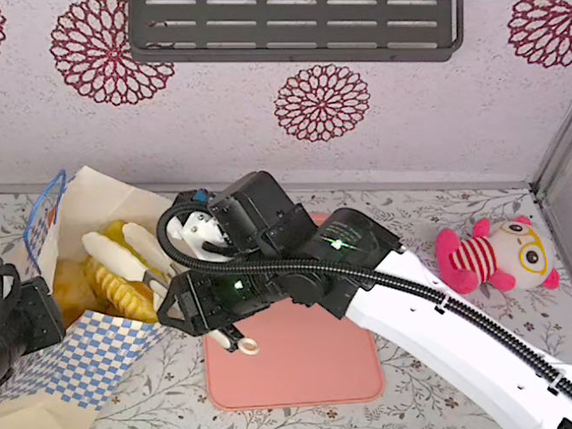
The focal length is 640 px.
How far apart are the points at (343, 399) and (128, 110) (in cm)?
61.9
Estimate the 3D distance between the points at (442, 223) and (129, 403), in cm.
66.0
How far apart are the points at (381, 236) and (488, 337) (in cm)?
11.4
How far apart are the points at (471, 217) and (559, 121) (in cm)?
23.4
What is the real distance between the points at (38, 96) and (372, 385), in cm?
74.0
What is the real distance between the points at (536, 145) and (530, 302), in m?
0.325
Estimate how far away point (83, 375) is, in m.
0.806
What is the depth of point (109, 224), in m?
0.916
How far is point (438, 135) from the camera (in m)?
1.206
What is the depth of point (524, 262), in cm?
104.2
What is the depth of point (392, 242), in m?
0.534
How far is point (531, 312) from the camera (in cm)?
106.3
